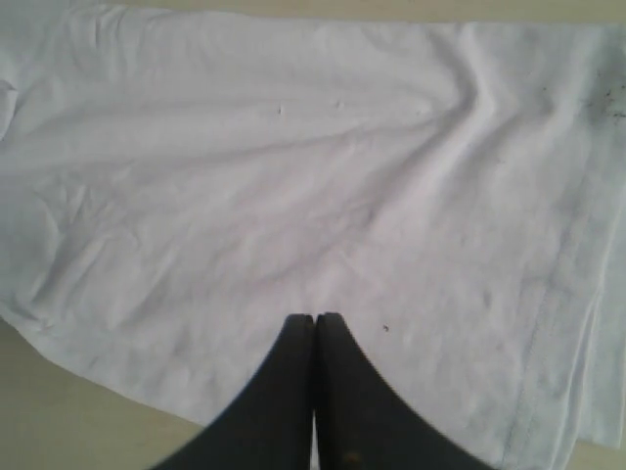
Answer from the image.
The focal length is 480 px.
> How much distance separates the camera from the stitched hem seen at <578, 294> (inches)? No need to be exact.
I'd say 10 in.
> How much distance separates the camera from pixel <219, 395> (inches)? No need to be exact.
I'd say 11 in.
> How much distance separates the camera from pixel <297, 127> (inches)? No need to be exact.
I'd say 12 in.
> How much distance separates the camera from pixel <561, 117> (inches)? No need to be exact.
I'd say 10 in.
> How much distance separates the camera from pixel <290, 252> (inches)? No need to be exact.
I'd say 11 in.
> How much distance separates the camera from pixel <219, 323> (inches)? No need to be exact.
I'd say 11 in.
